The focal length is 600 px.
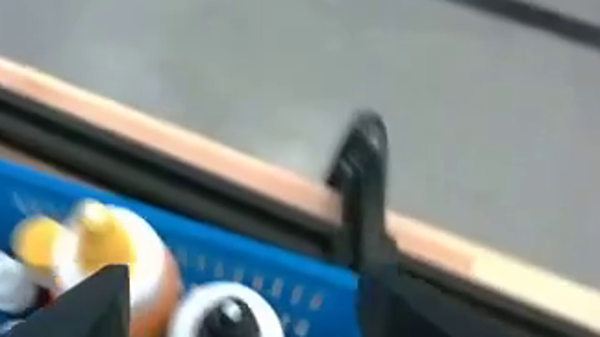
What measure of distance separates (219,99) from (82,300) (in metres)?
1.207

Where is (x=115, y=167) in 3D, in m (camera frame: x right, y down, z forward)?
(-0.077, 0.000, 0.246)

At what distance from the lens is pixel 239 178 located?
0.260 metres

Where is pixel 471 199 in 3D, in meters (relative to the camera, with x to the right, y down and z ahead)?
(0.326, 0.061, 1.247)

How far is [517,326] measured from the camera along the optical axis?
9.63 inches

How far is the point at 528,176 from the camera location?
128.9 centimetres

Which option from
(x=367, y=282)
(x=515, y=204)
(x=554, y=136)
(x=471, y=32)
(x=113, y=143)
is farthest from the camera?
(x=471, y=32)

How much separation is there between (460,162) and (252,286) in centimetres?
112.0

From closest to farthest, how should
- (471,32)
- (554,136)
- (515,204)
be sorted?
(515,204) → (554,136) → (471,32)

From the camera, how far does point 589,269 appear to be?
121.1 centimetres

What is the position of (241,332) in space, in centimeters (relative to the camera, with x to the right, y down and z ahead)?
(-1.6, 4.3, 15.8)

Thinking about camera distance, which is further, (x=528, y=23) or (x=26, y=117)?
(x=528, y=23)

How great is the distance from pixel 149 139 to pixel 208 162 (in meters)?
0.028

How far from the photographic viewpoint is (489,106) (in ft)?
4.465

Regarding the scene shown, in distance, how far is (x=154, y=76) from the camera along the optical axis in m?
1.272

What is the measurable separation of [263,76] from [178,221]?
1.136 m

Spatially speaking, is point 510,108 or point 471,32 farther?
point 471,32

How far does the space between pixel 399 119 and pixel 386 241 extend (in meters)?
1.092

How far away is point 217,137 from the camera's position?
122.6cm

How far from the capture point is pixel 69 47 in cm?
127.6

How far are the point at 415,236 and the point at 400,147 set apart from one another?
1.032 m

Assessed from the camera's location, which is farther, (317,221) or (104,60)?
(104,60)

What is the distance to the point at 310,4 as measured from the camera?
4.690 feet
